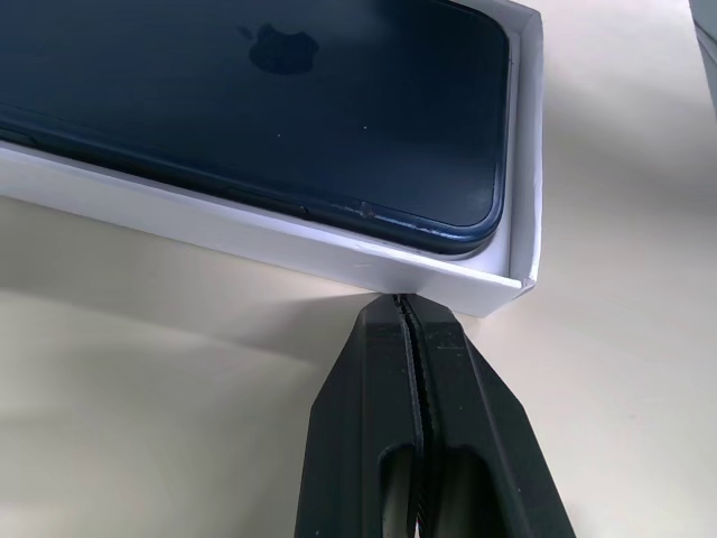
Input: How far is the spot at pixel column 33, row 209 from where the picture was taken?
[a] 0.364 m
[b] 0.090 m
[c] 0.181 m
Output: b
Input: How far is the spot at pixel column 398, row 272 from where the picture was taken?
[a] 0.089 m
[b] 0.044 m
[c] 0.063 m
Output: a
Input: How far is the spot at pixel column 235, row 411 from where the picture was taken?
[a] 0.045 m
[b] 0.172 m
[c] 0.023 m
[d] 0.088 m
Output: d
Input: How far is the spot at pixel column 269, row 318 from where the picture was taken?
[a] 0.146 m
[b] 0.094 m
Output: b
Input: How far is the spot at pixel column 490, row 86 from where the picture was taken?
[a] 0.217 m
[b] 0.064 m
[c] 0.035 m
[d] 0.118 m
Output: d
